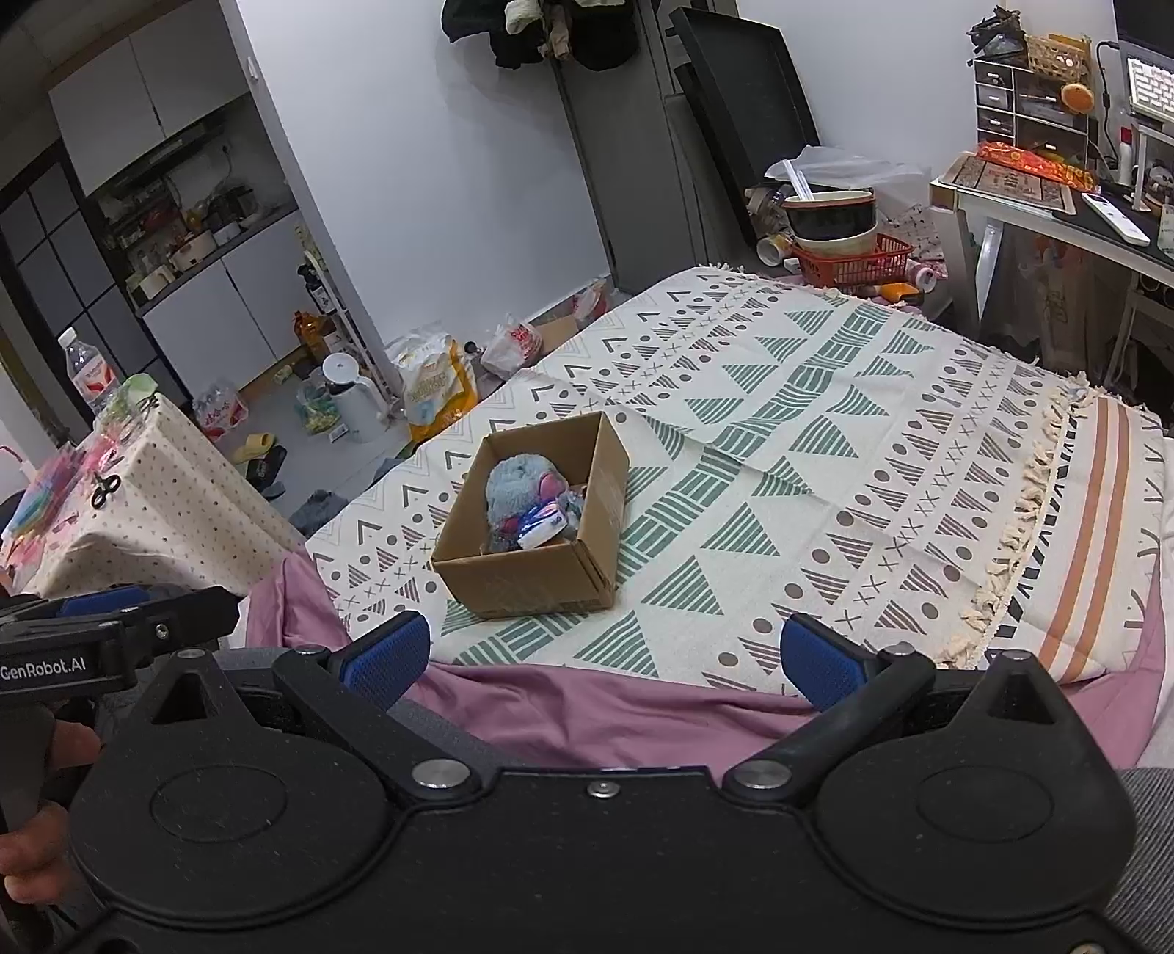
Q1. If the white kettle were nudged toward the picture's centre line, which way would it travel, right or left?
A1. right

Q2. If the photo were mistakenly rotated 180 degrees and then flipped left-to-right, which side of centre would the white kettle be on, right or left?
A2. left

